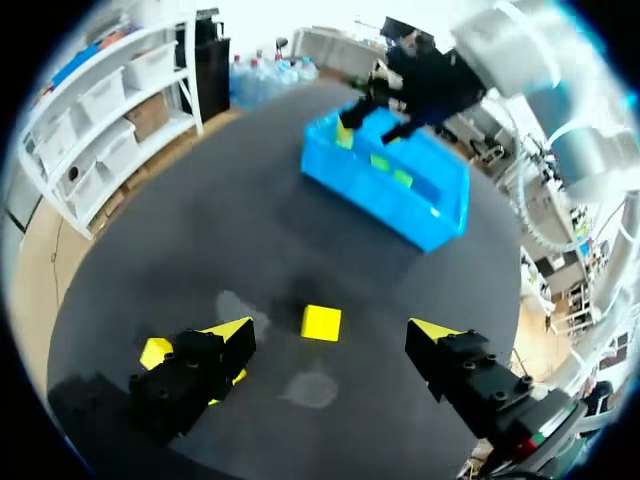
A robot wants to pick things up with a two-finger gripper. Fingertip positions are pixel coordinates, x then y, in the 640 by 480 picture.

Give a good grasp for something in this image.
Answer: [[292, 320], [343, 328]]

